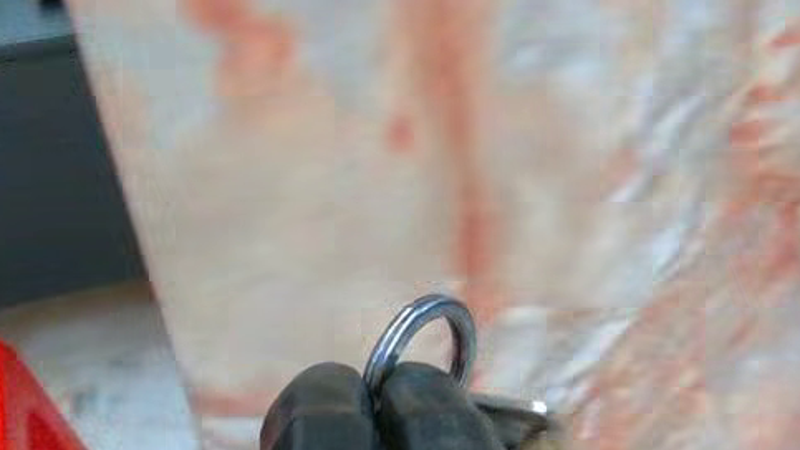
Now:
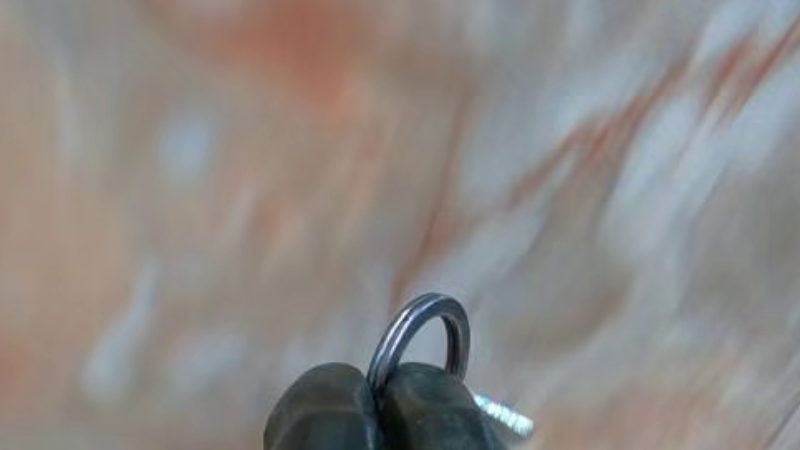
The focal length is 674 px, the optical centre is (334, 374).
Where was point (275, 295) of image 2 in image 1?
out of view
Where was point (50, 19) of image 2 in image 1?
out of view
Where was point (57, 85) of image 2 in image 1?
out of view
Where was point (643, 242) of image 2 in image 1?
out of view
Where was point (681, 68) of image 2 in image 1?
out of view
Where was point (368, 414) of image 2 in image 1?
on the gripper
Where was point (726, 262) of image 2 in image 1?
out of view
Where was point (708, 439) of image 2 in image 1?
out of view
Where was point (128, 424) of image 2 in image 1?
out of view
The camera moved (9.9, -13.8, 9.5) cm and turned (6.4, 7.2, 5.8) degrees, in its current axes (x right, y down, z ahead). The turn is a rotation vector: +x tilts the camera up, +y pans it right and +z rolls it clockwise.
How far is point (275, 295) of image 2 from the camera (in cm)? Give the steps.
Match in image 1: out of view, so can't triangulate
Estimated depth ≈ 15.0 cm
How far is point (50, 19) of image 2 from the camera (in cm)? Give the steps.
Match in image 1: out of view, so can't triangulate
Estimated depth ≈ 10.2 cm
